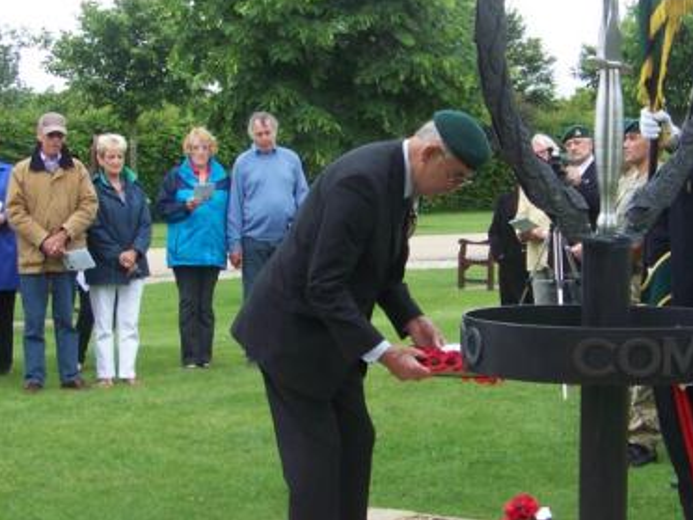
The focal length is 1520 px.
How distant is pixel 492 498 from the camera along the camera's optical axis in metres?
8.47

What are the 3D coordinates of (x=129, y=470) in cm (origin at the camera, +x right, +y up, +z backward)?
(-130, -127, -909)

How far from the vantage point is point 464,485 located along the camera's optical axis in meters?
8.78

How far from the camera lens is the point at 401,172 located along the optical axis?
5804 millimetres

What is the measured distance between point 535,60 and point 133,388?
64.4 meters

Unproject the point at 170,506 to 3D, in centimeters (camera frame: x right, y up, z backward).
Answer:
(-95, -133, -818)

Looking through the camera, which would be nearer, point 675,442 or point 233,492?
point 675,442

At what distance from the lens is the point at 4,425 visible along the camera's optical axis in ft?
34.7

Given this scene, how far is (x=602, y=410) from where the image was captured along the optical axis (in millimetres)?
5154

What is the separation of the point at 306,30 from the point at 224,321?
14159 millimetres

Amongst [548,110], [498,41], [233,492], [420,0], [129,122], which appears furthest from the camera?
[548,110]

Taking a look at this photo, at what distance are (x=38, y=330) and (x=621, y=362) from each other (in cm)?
819

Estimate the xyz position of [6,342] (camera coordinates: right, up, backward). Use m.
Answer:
(-2.99, -0.72, -13.26)

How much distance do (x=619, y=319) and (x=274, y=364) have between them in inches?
58.1

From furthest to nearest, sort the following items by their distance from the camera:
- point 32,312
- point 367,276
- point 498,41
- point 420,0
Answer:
point 420,0 > point 32,312 > point 367,276 > point 498,41

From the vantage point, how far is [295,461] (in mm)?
5945

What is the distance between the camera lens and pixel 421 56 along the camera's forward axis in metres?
31.4

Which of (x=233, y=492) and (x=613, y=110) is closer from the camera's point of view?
(x=613, y=110)

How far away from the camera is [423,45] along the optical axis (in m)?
32.1

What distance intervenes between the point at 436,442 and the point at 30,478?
107 inches

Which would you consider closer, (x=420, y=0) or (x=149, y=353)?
(x=149, y=353)

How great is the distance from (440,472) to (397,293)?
3.02 metres

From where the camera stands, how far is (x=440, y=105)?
106 ft
